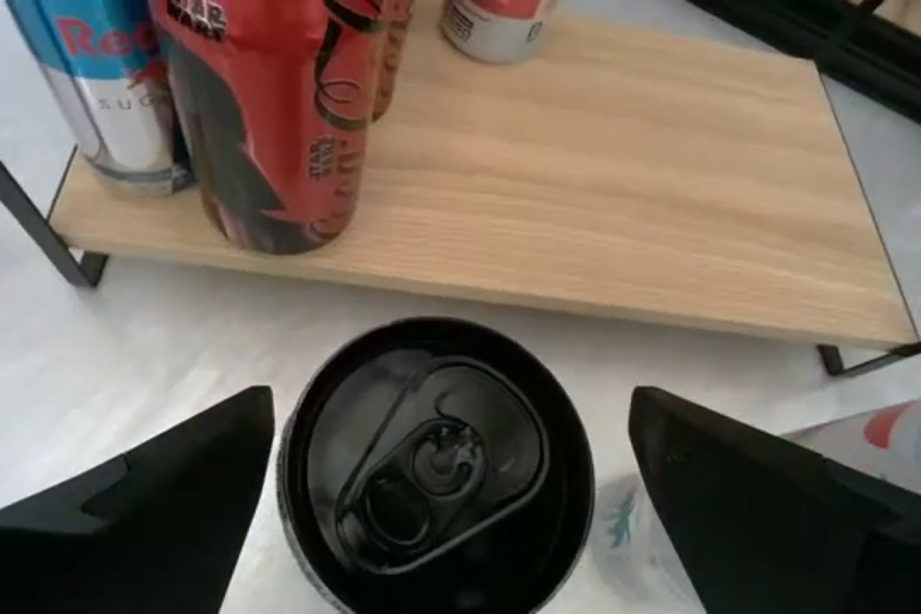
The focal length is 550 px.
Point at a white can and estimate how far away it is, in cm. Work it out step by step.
Location: (492, 28)
Edge pixels: (444, 31), (541, 31)
Size in pixels = 541 - 444 = 97 px
Physical size: about 5.0 cm
Distance = focal length * physical size / size in pixels = 550 * 5.0 / 97 = 28.4 cm
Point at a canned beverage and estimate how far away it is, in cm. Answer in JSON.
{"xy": [91, 36], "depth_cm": 16.0}
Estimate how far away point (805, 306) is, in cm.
26.2
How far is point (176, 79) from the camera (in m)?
0.153
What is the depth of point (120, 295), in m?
0.258
